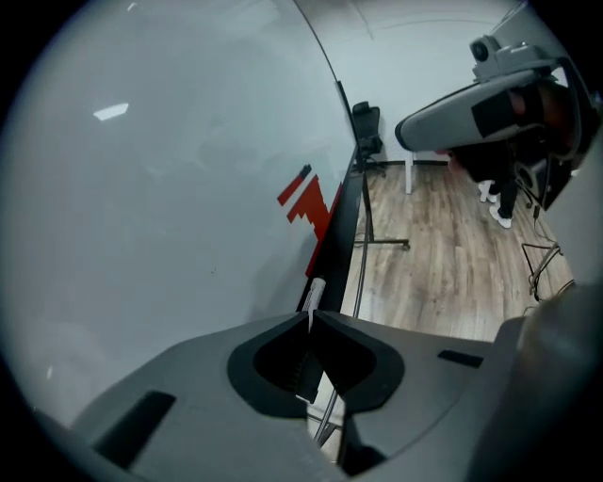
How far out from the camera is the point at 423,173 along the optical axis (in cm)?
173.0

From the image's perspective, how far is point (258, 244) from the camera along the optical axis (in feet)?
0.42

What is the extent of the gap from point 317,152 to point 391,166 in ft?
8.63

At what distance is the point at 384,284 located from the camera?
0.94m

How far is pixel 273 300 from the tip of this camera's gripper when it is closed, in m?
0.05

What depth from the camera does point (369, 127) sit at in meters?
1.65

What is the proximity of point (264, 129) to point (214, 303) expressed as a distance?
0.558 ft

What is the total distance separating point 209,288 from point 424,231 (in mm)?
1578

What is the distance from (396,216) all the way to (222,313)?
1.65m

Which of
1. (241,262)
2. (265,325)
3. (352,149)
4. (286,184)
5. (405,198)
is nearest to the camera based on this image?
(265,325)

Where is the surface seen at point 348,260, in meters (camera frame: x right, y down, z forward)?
(0.062, 0.029, 0.201)

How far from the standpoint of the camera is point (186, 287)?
0.239 feet

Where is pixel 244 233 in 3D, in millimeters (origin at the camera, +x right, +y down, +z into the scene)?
(-51, -5, 114)

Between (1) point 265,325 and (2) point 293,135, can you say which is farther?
(2) point 293,135

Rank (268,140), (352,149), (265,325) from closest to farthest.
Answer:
(265,325) < (268,140) < (352,149)

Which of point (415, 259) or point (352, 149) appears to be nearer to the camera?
point (352, 149)

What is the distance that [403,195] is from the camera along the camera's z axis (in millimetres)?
1524

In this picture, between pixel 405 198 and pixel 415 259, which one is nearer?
pixel 415 259

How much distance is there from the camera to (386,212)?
1426 mm

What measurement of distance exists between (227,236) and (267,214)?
0.156 feet

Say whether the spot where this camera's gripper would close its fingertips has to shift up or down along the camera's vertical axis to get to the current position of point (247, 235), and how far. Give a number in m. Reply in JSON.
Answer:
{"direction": "up", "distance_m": 0.057}

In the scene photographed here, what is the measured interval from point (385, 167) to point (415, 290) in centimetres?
216.6

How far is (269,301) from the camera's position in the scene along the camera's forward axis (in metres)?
0.14

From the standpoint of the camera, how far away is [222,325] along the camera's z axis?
92mm

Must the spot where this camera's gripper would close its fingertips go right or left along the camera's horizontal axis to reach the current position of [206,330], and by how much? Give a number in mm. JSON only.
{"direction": "left", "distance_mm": 79}

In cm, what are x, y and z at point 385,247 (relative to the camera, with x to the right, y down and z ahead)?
(69.8, 5.8, 114.2)

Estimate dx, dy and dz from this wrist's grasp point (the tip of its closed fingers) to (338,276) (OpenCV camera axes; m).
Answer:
(0.037, -0.004, 0.078)
